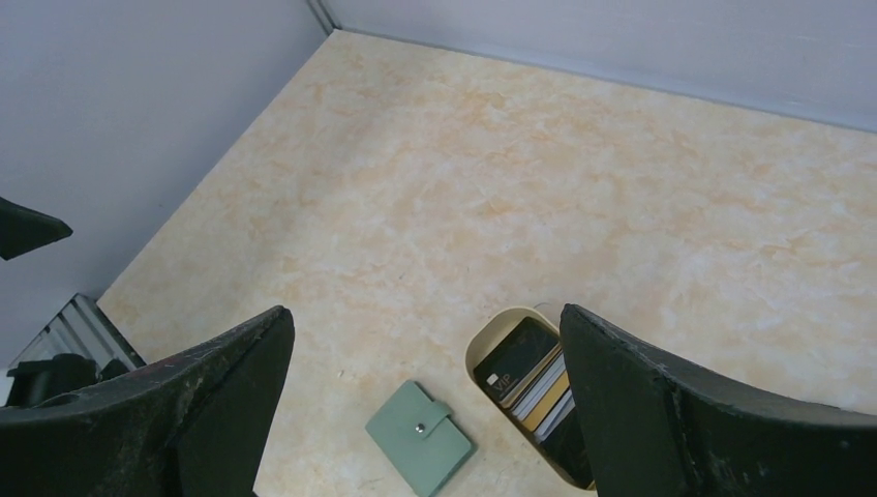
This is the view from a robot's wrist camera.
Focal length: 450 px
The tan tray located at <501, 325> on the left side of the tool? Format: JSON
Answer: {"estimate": false}
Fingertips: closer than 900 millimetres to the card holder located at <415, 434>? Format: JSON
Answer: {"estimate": true}
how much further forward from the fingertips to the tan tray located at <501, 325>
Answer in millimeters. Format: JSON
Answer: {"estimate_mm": 175}
